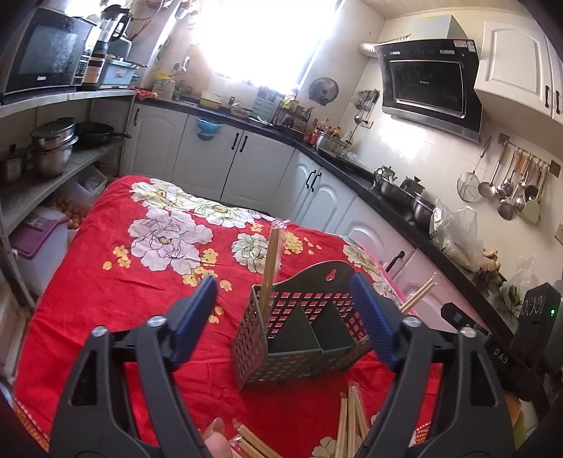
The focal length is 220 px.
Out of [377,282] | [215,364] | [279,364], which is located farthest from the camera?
[377,282]

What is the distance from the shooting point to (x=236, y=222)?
1.607 feet

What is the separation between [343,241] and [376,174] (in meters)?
0.611

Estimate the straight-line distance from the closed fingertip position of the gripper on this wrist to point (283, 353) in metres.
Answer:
0.086

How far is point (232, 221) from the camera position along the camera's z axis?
1.608ft

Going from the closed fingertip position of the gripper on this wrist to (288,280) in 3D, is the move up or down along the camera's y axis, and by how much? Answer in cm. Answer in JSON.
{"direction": "down", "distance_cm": 2.3}

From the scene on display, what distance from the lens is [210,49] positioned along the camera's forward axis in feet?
4.715

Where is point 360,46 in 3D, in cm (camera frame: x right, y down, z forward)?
(84.1, -187.8, 159.4)

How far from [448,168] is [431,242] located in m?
0.777

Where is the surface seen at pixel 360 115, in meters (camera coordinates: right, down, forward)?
(0.751, -1.024, 1.766)

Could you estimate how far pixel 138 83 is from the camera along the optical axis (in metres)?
1.116

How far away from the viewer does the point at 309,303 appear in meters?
0.248

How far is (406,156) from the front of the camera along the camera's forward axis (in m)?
1.267

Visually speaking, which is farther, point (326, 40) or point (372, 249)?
point (326, 40)

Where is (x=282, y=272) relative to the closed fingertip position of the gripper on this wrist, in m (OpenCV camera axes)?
(0.002, 0.060, 0.289)

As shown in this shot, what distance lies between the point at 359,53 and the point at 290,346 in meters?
2.593

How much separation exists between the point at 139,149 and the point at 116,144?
22.7 centimetres

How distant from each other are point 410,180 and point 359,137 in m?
0.880

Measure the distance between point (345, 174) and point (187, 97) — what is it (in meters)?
1.497

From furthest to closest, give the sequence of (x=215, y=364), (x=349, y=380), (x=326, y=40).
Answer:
(x=326, y=40), (x=349, y=380), (x=215, y=364)

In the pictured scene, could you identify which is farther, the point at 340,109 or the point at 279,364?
the point at 340,109

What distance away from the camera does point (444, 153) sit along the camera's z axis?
0.987m

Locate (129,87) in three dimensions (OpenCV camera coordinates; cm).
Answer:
(-100.9, -91.2, 95.6)

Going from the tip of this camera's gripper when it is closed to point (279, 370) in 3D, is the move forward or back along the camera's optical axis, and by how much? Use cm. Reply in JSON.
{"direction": "forward", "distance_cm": 6.3}

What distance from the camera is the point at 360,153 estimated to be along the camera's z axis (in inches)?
67.95

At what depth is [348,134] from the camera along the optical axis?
1.718m

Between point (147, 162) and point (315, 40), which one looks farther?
point (315, 40)
